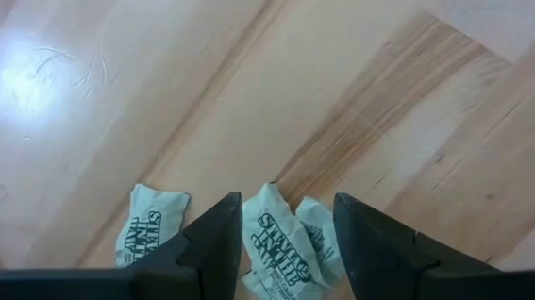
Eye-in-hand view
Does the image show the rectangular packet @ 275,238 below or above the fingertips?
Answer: The rectangular packet @ 275,238 appears below the fingertips in the image.
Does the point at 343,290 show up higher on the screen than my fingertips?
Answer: No.
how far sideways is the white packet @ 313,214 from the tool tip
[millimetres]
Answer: Approximately 13 millimetres right.
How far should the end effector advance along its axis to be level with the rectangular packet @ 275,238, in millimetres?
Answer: It's 16 millimetres.
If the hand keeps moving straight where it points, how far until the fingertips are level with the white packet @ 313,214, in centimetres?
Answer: 2.0 centimetres ahead.
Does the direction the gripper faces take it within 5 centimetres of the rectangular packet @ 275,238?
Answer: yes
